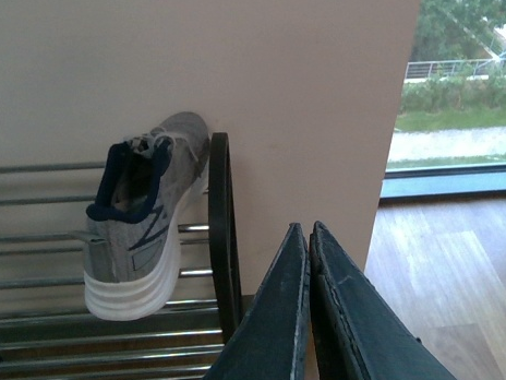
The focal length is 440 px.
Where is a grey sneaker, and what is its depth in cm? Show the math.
Pixel: (155, 171)
Edges: (96, 199), (177, 225)
Apparent size = √((177 - 96)² + (225 - 199)²) = 85 px
Actual size ≈ 8.1 cm
Distance from the camera = focal length · actual size / apparent size = 440 · 8.1 / 85 = 41.9 cm
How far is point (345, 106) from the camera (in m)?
0.577
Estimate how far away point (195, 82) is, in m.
0.535
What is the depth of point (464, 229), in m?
1.188
